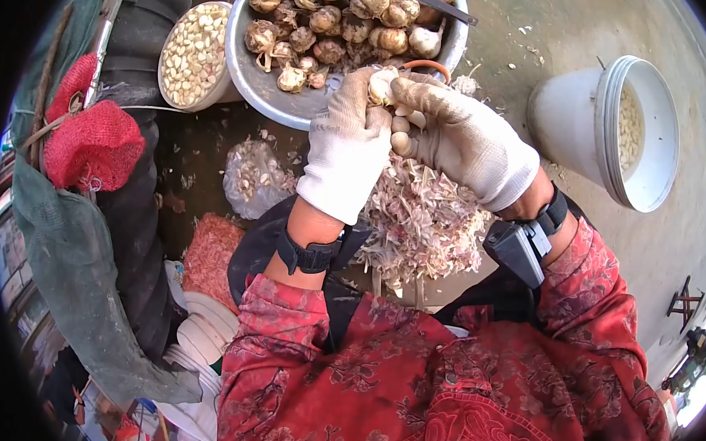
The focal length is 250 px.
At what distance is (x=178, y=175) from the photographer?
0.782m

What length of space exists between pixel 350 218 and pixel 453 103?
13.5 cm

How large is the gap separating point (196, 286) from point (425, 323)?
67.8 centimetres

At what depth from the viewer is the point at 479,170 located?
0.180 m

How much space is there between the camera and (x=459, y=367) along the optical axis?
19.3 cm

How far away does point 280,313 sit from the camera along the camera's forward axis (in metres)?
0.242

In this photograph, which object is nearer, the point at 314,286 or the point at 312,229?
the point at 312,229

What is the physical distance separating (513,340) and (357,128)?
10.66 inches

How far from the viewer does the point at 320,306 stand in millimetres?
267

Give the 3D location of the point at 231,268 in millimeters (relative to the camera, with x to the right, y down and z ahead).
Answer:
(-165, 65, 306)

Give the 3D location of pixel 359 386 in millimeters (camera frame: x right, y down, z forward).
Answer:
(3, 158, 199)

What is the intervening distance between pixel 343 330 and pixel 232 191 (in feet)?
1.867

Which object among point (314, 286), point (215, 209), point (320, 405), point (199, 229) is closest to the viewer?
point (320, 405)

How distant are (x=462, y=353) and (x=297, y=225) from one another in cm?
21.0

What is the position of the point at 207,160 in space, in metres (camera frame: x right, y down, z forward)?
(-0.499, -0.204, 0.733)

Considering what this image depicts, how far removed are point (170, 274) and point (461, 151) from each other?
121.4 centimetres

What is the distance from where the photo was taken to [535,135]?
0.533 meters

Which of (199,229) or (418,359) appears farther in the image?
(199,229)

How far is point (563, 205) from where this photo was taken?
16.1 cm

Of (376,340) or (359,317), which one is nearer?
(376,340)

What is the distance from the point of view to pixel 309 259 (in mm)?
232

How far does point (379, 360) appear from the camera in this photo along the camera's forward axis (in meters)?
0.232

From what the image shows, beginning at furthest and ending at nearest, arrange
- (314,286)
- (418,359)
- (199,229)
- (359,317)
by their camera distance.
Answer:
(199,229), (359,317), (314,286), (418,359)
